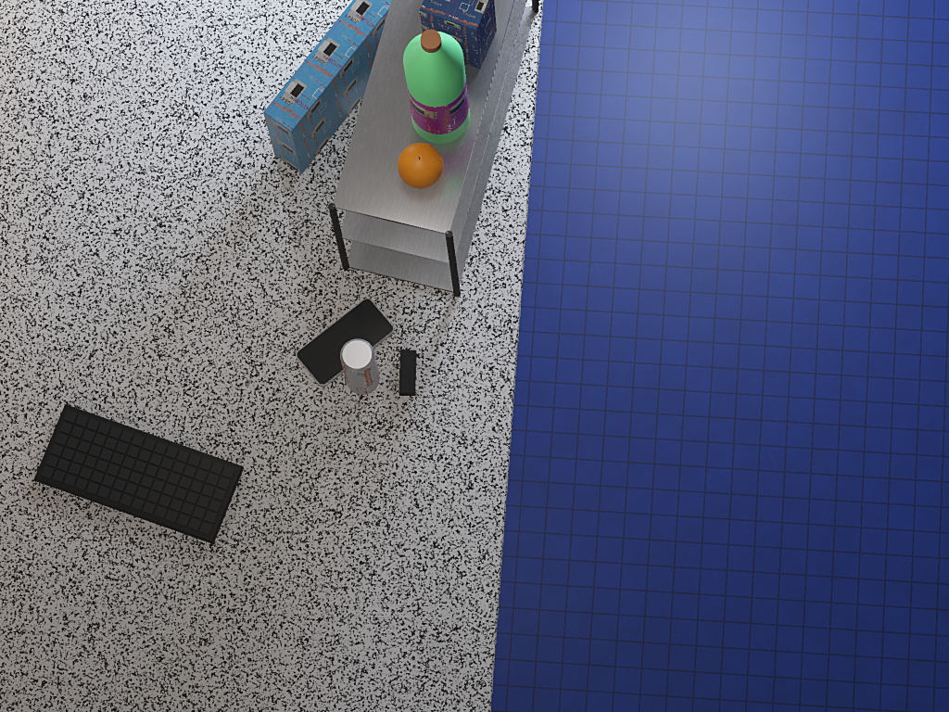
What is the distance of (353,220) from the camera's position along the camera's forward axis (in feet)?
17.707

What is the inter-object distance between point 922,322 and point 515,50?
1.022 metres

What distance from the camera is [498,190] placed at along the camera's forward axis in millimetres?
5560

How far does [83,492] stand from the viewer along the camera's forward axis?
5.427 m

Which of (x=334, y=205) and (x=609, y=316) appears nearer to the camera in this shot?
(x=334, y=205)

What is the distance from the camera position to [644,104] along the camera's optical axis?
6333 millimetres

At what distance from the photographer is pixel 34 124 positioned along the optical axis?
562.2cm

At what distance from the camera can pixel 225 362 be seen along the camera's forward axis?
5.494 meters

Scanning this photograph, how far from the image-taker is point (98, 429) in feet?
17.887

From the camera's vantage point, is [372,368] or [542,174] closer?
[372,368]

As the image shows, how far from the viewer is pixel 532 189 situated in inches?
247.78

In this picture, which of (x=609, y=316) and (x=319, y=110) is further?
(x=609, y=316)

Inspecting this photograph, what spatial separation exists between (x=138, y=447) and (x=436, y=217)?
618 mm

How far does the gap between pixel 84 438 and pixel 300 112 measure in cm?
61.1

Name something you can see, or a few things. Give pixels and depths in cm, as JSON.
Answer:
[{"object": "box", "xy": [462, 24], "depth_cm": 516.0}]

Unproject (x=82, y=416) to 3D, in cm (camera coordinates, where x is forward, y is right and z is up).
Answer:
(545.9, -61.4, -9.5)

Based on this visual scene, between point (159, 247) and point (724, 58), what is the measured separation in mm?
1299

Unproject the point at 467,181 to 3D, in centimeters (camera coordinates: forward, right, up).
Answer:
(540.8, -1.1, 27.1)
